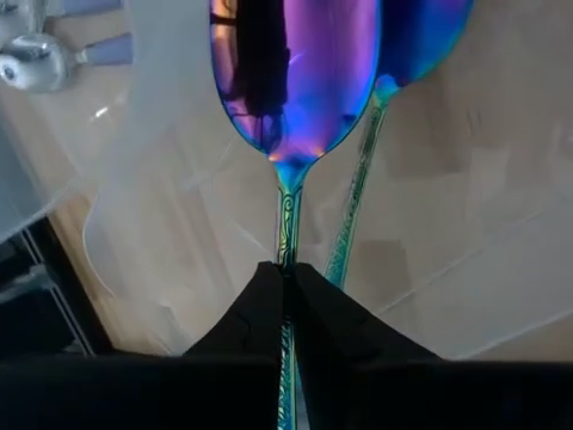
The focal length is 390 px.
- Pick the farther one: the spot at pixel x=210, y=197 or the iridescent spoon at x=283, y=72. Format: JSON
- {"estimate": "spot at pixel x=210, y=197"}
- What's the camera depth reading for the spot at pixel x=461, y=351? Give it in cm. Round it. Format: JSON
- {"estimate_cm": 20}
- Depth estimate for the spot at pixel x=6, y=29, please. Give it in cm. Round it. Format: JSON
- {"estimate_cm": 21}
